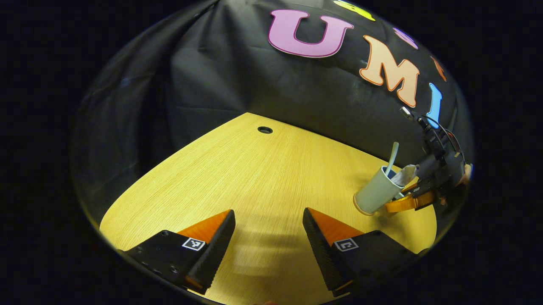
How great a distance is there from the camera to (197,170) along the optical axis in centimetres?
25.0

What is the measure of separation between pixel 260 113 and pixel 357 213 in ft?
1.626

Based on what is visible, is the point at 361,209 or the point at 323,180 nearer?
the point at 361,209

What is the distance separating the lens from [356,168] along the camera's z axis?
14.91 inches

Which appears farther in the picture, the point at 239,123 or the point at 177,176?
the point at 239,123

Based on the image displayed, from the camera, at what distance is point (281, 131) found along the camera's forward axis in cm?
46.4

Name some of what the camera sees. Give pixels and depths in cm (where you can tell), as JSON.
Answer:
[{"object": "white toothpaste tube", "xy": [405, 173]}, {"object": "brown coaster", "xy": [359, 209], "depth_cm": 23.1}, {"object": "yellow wooden table", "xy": [254, 177], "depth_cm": 27.2}, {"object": "light green toothbrush", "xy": [392, 153]}, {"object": "pale green cup", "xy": [373, 192]}]

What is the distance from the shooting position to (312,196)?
0.254 m

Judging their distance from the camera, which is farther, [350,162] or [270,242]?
[350,162]

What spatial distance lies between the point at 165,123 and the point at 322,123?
741 millimetres

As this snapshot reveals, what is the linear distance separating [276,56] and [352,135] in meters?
0.440

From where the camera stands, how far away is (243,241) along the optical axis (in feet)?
0.505

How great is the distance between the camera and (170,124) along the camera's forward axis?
1.820 feet

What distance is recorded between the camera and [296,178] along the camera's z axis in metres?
0.291

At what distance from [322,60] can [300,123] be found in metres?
0.291

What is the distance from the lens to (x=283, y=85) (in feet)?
1.374

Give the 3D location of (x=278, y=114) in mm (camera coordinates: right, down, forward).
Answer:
(27, -179, 498)

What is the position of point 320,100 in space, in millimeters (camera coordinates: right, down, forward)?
(173, -223, 422)
